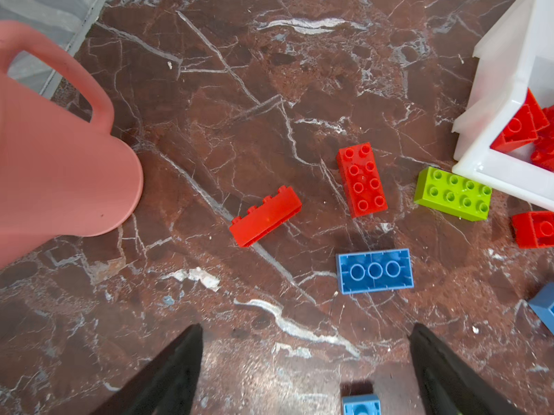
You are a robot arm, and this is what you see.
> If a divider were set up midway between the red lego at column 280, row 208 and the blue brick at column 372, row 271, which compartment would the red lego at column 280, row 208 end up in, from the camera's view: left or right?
left
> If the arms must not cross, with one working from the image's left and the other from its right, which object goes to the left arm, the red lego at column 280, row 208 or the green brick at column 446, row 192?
the red lego
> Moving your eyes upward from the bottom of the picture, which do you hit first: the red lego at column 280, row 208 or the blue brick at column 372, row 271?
the blue brick
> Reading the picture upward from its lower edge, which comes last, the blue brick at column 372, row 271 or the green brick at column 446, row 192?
the green brick
